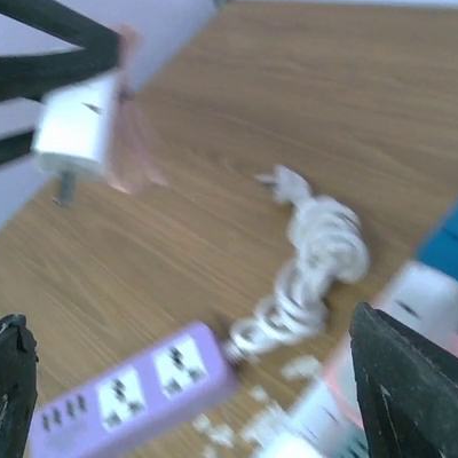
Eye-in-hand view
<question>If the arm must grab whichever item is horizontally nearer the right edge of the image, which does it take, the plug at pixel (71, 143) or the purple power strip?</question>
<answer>The purple power strip</answer>
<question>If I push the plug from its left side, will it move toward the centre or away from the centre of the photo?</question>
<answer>Toward the centre</answer>
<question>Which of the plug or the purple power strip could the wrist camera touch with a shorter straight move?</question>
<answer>The plug</answer>
